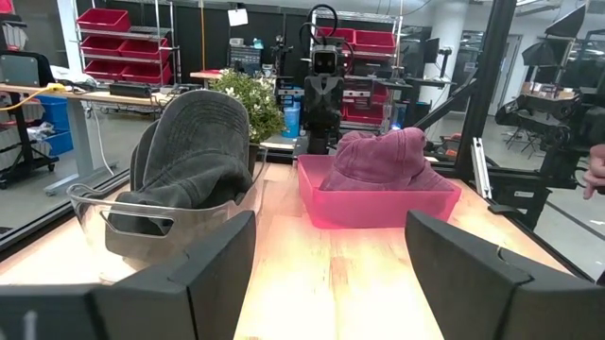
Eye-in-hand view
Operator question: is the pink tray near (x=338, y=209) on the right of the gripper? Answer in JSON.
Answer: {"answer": true}
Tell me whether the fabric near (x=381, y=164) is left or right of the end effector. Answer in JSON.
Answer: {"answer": "right"}
